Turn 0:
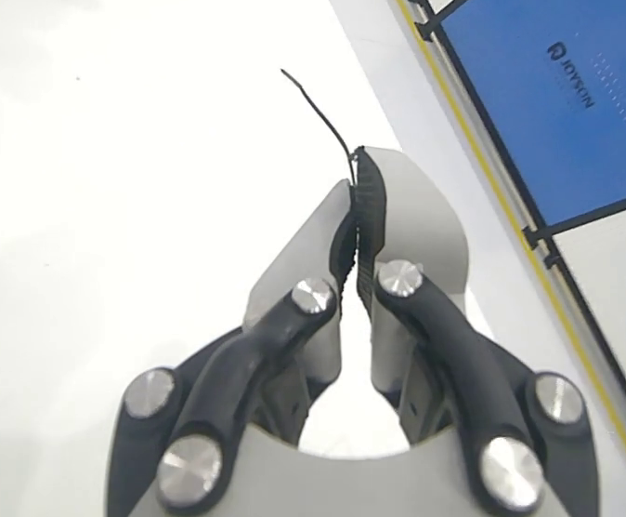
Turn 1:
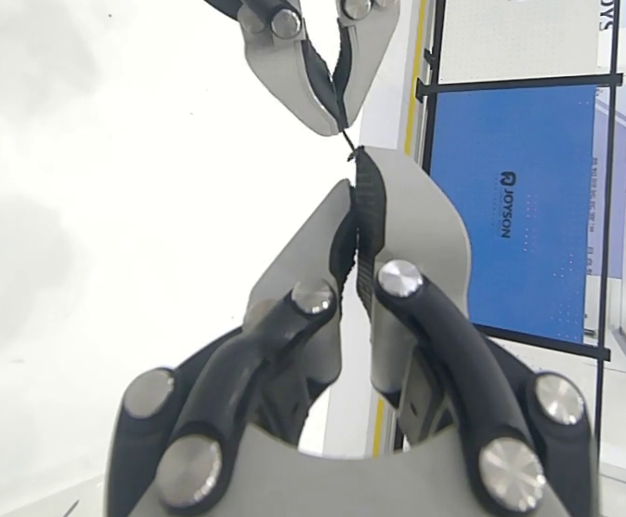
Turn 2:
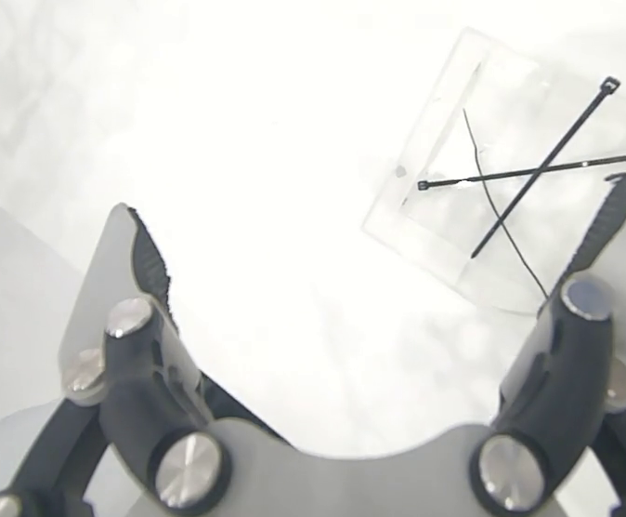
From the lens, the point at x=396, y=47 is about 0.6 feet away.
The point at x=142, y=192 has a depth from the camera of 1.0 feet.
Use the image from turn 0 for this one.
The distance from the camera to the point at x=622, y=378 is 6.8 feet.
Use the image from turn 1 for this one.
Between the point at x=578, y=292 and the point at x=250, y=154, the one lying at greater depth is the point at x=578, y=292.
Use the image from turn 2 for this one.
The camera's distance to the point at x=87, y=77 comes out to 1.0 feet.
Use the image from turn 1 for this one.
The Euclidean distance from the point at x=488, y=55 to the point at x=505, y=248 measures 3.8 feet.
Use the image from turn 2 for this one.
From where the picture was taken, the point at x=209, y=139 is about 0.9 feet away.
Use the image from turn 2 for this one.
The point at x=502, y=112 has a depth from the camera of 0.6 feet.
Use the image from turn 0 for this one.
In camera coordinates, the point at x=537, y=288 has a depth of 7.1 feet.
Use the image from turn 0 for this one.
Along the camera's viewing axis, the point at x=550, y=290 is 7.2 feet out.
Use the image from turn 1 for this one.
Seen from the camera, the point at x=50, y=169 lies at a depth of 0.9 feet.
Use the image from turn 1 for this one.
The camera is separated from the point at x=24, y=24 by 0.8 feet.
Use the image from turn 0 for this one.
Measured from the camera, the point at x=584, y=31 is 5.8 feet away.
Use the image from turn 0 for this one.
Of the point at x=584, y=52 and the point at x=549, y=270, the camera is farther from the point at x=549, y=270.
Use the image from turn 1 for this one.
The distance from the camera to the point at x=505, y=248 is 7.3 feet.
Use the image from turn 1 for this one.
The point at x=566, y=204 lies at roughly 6.7 feet from the camera.
